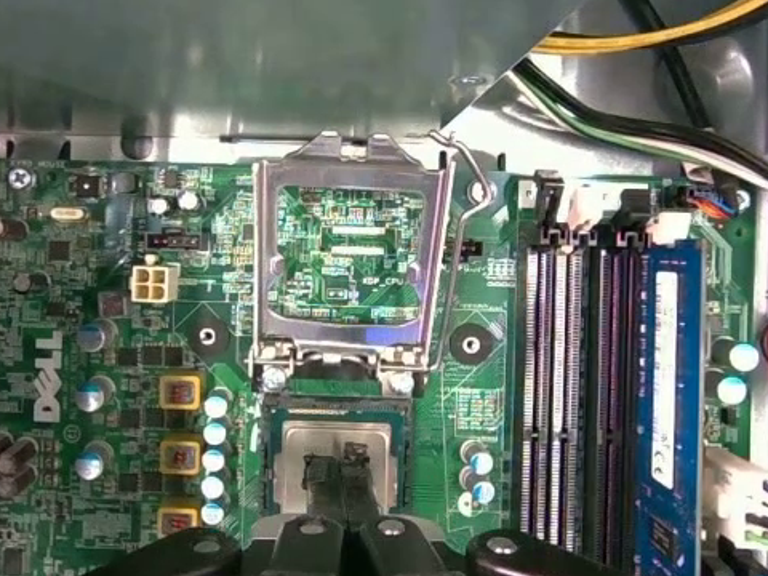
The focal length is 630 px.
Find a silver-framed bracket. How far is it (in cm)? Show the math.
Position in the image: (392, 352)
Edge pixels: (347, 360), (354, 144)
Apparent size = √((354 − 347)² + (360 − 144)²) = 216 px
Actual size ≈ 6.4 cm
Distance = focal length × actual size / apparent size = 630 × 6.4 / 216 = 18.7 cm
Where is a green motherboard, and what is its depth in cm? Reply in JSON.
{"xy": [58, 336], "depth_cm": 18.4}
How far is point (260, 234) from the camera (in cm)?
16.5
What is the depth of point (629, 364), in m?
0.173
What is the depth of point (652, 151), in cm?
17.5
